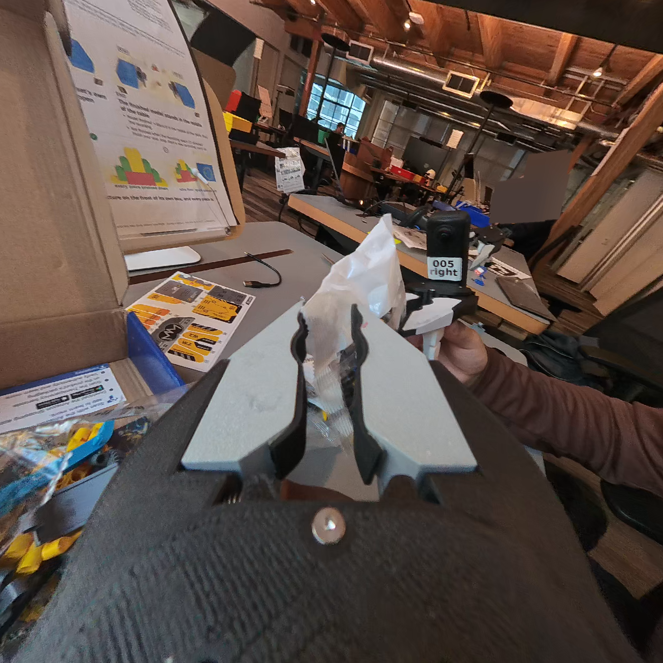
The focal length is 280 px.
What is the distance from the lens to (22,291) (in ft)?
0.702

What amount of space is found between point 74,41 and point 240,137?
184.7 cm

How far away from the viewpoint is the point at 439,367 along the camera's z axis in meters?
0.091

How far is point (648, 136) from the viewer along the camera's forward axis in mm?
2571

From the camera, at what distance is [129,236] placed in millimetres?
330

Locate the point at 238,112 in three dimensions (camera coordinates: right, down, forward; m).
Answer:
(-1.264, -2.970, 3.777)

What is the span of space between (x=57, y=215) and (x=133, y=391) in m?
0.158

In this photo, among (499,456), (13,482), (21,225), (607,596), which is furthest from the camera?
(607,596)

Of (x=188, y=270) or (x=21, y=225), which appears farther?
(x=188, y=270)

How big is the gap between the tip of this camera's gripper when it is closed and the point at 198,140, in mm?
429

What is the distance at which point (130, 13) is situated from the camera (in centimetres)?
33.8

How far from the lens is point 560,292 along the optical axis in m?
4.976

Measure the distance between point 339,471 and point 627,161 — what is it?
4162 mm

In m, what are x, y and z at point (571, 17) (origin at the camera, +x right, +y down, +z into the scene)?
(2.194, -2.870, 2.545)

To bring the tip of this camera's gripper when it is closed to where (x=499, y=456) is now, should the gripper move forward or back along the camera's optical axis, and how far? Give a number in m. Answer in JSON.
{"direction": "back", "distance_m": 0.087}

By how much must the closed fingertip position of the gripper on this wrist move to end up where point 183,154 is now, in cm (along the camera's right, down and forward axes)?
(-21.2, -23.9, 24.6)

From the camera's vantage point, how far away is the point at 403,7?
4.869 m

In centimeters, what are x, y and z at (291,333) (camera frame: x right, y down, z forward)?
(-1.5, 0.1, 10.7)

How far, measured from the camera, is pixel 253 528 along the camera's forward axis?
0.049 meters

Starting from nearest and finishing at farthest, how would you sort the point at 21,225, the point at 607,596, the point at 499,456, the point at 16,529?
the point at 499,456, the point at 16,529, the point at 21,225, the point at 607,596

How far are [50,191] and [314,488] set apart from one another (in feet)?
1.068

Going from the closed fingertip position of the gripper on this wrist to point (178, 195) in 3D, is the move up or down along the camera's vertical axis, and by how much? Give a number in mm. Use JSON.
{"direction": "up", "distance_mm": 176}

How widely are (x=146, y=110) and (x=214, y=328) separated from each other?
286mm

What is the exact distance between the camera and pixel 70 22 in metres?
0.283

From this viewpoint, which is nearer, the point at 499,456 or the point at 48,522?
the point at 499,456

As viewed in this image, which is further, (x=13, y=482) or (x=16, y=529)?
(x=16, y=529)

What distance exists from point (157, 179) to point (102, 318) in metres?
0.221
